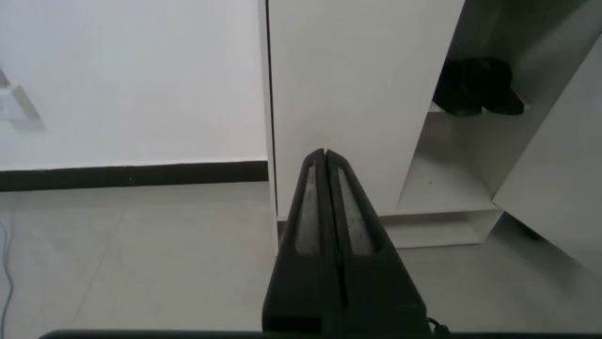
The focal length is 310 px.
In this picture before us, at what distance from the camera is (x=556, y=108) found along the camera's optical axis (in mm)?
541

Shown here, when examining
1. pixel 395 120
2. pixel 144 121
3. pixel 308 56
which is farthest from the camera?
pixel 144 121

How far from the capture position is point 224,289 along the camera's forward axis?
70.0 cm

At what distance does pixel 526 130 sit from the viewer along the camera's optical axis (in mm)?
616

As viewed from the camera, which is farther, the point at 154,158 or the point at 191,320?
the point at 154,158

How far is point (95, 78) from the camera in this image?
27.79 inches

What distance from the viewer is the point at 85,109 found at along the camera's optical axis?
753 millimetres

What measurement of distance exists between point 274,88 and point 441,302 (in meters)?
0.605

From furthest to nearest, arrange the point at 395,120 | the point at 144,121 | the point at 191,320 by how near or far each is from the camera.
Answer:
1. the point at 144,121
2. the point at 191,320
3. the point at 395,120

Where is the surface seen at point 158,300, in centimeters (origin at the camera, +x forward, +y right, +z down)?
(67.9, -31.1, 28.2)

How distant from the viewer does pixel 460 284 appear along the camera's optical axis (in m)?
0.725

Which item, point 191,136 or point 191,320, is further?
point 191,136

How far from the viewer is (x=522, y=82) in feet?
2.043

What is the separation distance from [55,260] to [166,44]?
583mm

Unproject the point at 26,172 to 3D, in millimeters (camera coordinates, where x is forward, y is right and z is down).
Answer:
(852, -755, -1)

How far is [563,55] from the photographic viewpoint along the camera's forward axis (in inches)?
21.06

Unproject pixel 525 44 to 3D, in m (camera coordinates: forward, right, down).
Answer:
(0.612, 0.452, -0.257)

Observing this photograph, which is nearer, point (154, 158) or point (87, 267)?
point (87, 267)

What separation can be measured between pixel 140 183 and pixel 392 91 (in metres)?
0.758

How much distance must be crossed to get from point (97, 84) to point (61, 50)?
0.089m

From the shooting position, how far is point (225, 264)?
0.744m

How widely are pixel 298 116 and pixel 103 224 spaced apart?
0.659m

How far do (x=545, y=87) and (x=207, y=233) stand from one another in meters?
0.801
